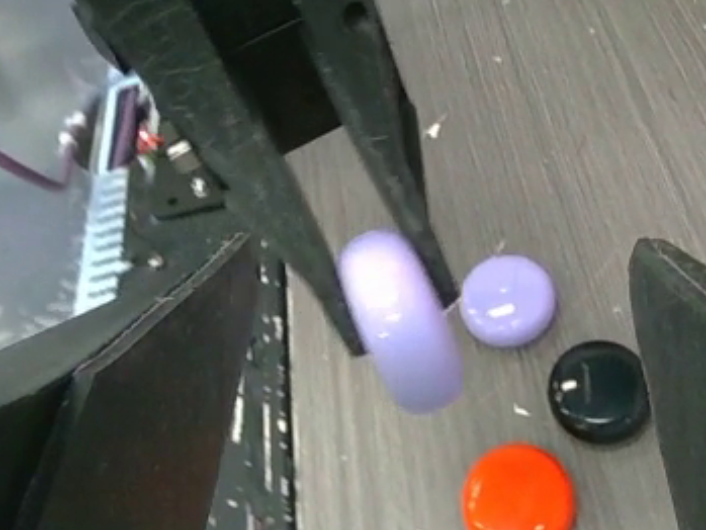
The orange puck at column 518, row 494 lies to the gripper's right.
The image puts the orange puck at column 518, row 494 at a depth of 343 millimeters.
